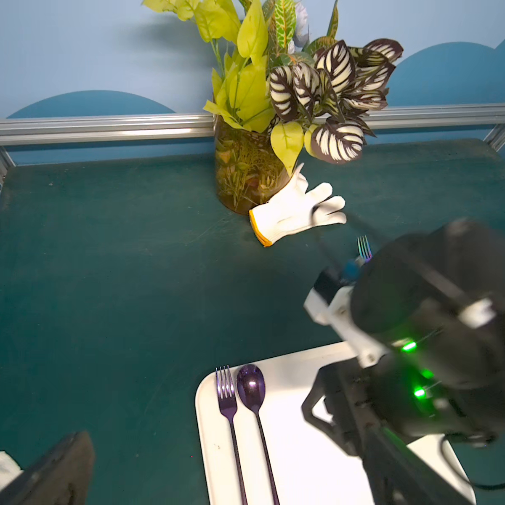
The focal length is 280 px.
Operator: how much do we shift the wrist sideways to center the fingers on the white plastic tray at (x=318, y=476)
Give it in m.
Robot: right: 0.108
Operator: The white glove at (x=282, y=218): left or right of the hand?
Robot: right
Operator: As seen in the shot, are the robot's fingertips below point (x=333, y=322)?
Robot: Yep
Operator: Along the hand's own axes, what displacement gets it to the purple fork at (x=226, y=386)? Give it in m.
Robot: left: 0.002, down: 0.206 and forward: 0.206
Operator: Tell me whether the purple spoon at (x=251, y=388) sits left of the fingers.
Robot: Nope
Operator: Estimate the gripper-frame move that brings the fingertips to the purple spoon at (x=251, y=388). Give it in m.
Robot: right: 0.030, down: 0.202 and forward: 0.200
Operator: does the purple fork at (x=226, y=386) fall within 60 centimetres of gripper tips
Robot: Yep
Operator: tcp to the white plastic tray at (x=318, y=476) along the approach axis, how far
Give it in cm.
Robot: 13.6
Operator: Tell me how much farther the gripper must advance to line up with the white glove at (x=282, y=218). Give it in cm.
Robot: 42.8
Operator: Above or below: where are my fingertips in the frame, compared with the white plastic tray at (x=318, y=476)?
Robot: Above
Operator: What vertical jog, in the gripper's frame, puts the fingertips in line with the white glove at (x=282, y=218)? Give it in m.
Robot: down: 0.061
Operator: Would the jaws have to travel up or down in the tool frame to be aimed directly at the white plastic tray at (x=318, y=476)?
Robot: down
